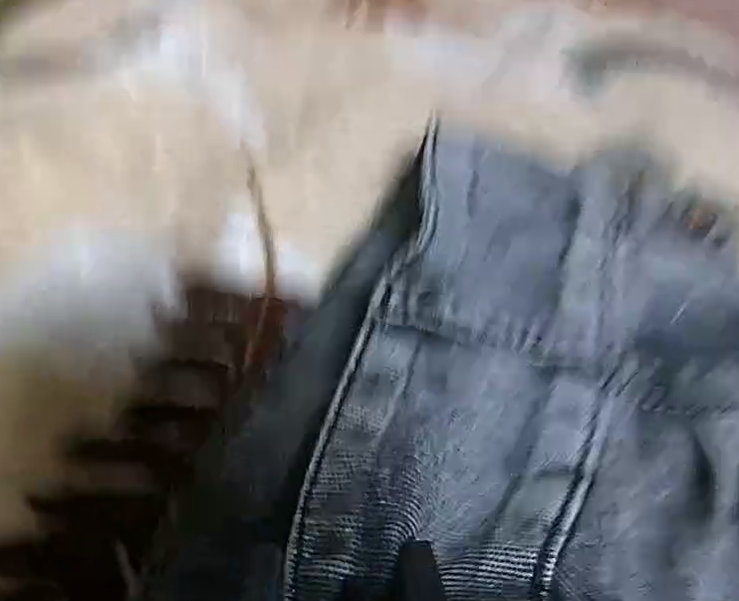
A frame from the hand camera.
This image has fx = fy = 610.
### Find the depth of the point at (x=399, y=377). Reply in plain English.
Close to 0.163 metres.

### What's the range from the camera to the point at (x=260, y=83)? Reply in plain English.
Its depth is about 0.196 metres.

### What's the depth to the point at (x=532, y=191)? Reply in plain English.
0.216 metres, roughly.

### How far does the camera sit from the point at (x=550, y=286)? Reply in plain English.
0.194 metres.

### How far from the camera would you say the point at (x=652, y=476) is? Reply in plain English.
Around 0.155 metres.

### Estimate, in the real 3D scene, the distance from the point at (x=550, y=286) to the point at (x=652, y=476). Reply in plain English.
Around 0.069 metres, point to point.

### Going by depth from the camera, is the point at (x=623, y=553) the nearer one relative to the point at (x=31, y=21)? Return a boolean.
True

